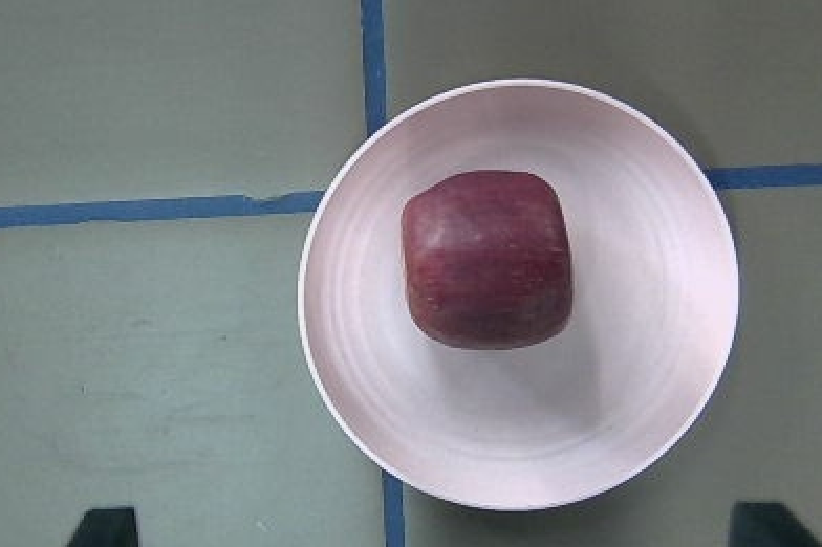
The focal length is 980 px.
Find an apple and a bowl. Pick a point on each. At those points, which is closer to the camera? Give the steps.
Apple: at (485, 233), depth ≈ 38.2 cm
Bowl: at (556, 422), depth ≈ 46.8 cm
Comparison: 38.2 < 46.8
Answer: apple
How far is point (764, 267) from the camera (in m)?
0.46
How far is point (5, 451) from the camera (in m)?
0.49
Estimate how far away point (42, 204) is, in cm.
46.7
